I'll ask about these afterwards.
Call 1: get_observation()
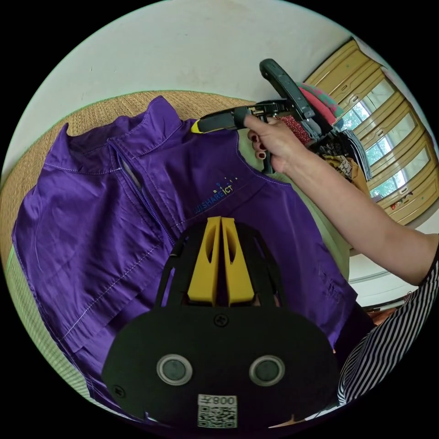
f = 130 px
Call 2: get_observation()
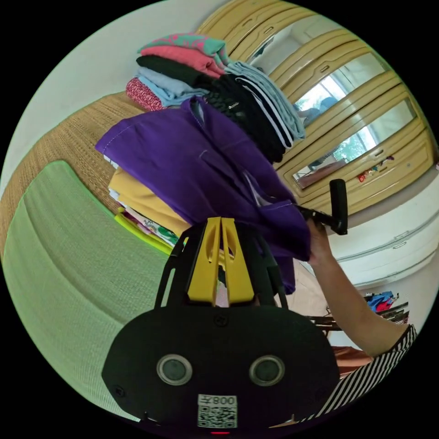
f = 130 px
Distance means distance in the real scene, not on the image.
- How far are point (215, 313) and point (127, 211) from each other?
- 13.0 inches
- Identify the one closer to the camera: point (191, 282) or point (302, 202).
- point (191, 282)
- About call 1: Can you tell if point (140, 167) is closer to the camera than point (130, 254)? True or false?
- false
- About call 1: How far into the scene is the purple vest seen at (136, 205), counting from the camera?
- 6.4 inches
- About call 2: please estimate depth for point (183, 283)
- 2.7 inches
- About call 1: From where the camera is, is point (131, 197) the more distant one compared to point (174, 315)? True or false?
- true
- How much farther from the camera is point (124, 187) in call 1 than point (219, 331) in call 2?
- 4.7 inches
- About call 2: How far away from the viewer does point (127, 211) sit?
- 10.8 inches
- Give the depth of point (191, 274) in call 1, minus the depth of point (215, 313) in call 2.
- 1.0 inches
